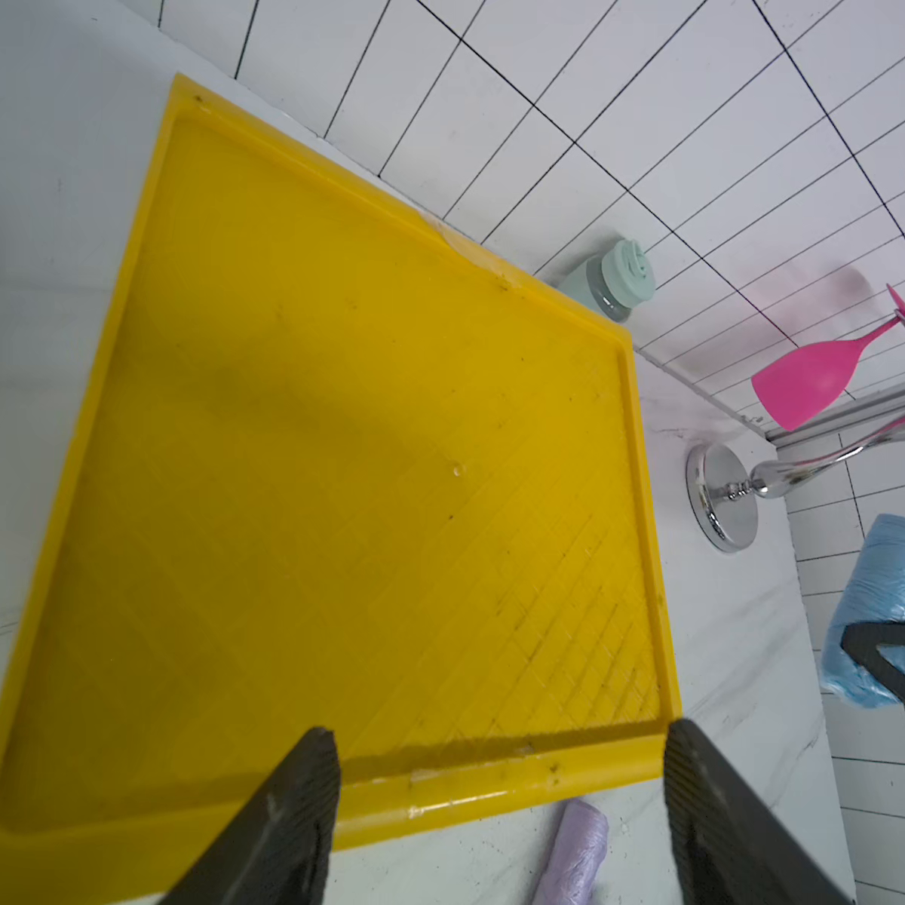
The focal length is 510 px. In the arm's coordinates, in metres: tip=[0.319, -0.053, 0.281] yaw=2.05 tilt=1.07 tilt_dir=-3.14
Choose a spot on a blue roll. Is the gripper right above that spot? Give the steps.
Blue roll: pixel (904, 563)
Where the gripper would land: (373, 731)
Gap right in the image ≈ 0.308 m
Gap up in the image ≈ 0.074 m
Image right, in the arm's axes = (cos(yaw), sin(yaw)) = (cos(2.05), sin(2.05)) = (-0.461, 0.887)
Image up, in the arm's axes = (-sin(yaw), cos(yaw)) = (-0.887, -0.461)
Move = gap right * image right + gap up * image up = 0.308 * (-0.461, 0.887) + 0.074 * (-0.887, -0.461) = (-0.208, 0.239) m
Goal = tip + move = (0.319, -0.053) + (-0.208, 0.239) = (0.111, 0.186) m
Length of the move = sqrt((-0.208)^2 + 0.239^2) = 0.317 m
Lined up (within 0.02 m)? 0.317 >= 0.02, so no
